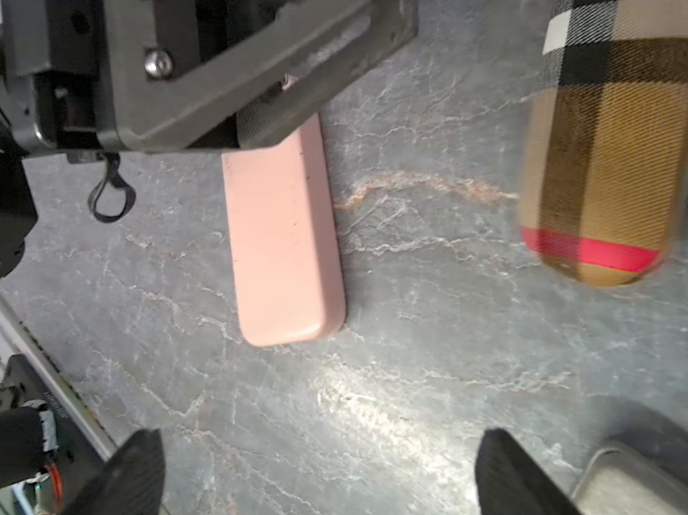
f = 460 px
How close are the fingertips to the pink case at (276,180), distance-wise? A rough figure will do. approx. 21 centimetres
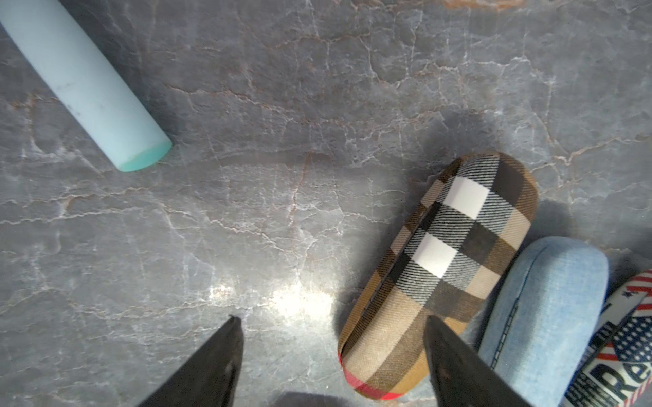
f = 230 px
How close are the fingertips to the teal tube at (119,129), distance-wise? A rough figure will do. approx. 12 centimetres
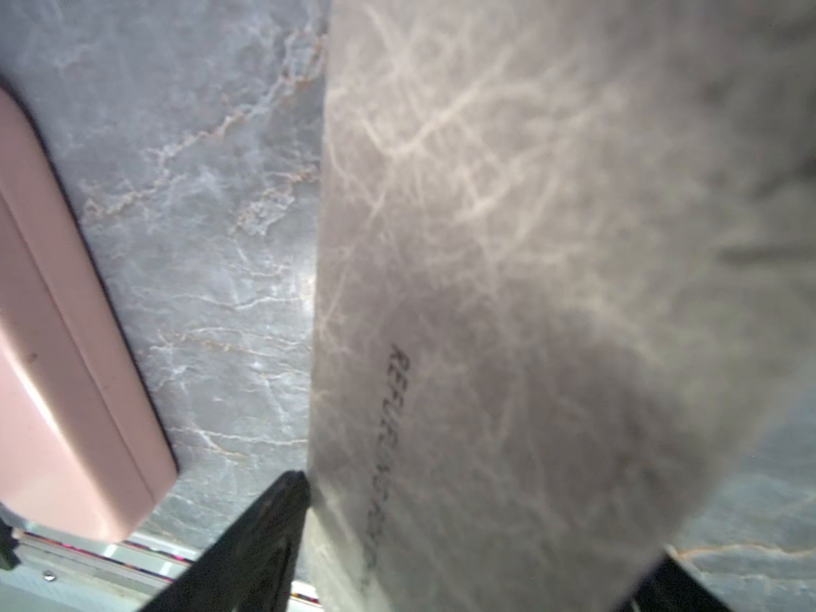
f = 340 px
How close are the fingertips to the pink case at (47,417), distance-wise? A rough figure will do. approx. 13 centimetres
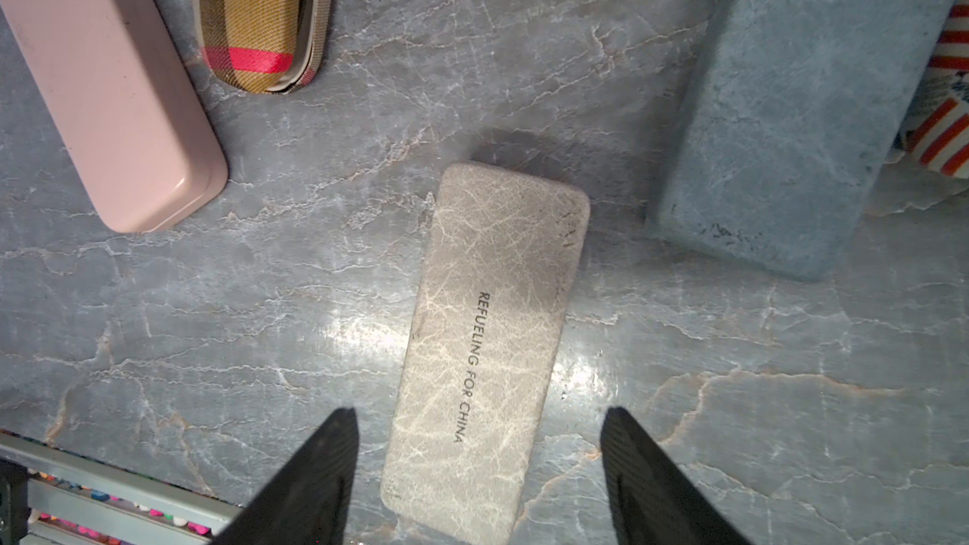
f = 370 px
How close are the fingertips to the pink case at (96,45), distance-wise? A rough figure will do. approx. 27 centimetres
